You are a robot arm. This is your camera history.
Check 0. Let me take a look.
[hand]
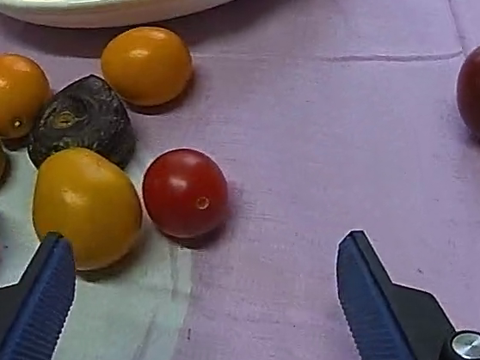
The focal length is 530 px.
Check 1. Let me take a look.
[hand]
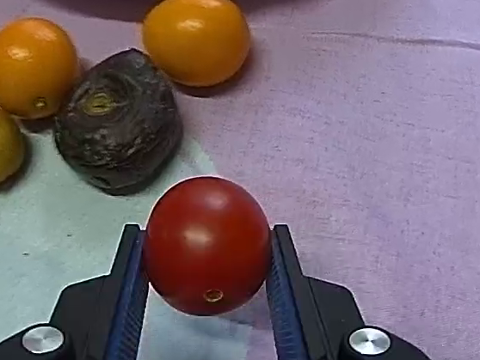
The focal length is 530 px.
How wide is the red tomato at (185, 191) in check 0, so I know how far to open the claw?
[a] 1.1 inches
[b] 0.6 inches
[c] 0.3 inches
a
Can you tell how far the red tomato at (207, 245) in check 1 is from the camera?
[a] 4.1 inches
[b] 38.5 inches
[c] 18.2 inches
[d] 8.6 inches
a
